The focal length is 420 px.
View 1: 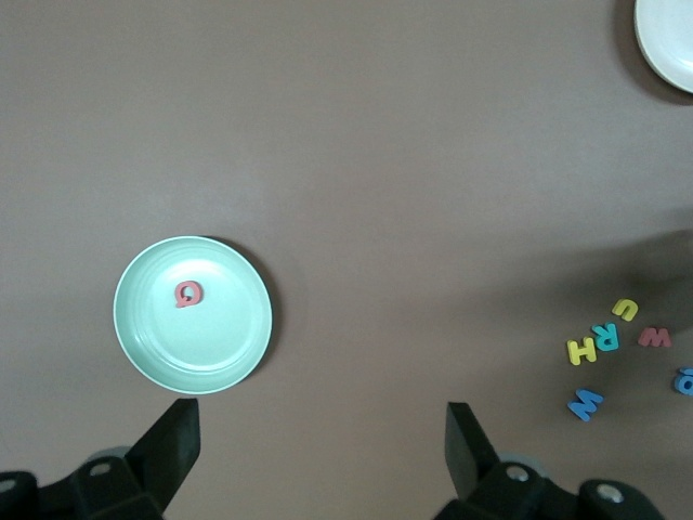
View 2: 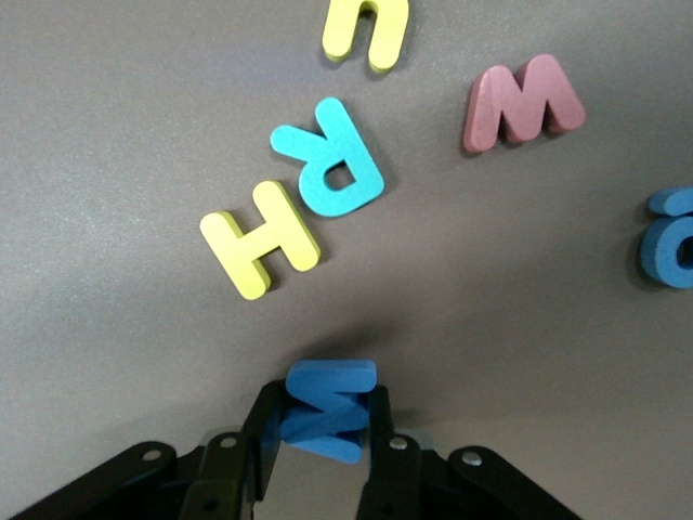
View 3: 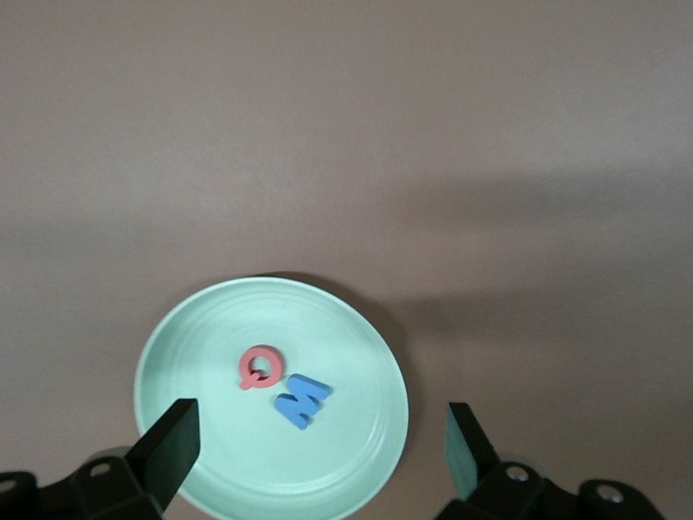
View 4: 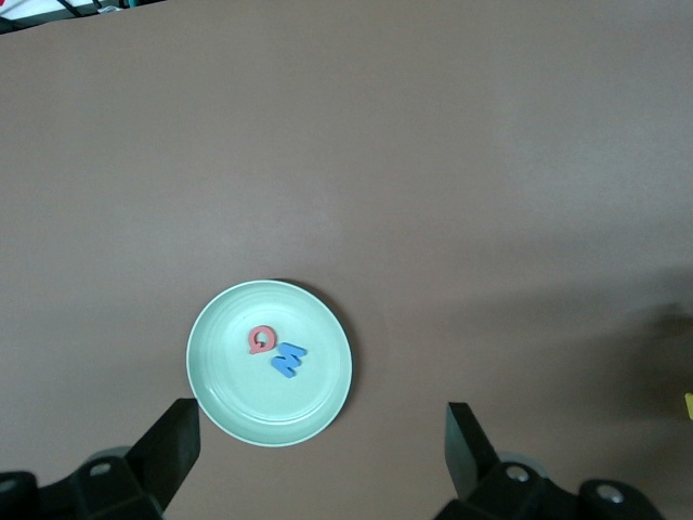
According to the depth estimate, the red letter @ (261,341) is 20.0 inches from the camera.
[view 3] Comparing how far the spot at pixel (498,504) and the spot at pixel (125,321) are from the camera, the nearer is the spot at pixel (498,504).
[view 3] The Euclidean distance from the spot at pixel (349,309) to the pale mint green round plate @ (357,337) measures 1.1 inches.
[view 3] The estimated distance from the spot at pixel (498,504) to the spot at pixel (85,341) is 13.4 inches.
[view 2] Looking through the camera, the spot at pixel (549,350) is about 5.9 inches away.
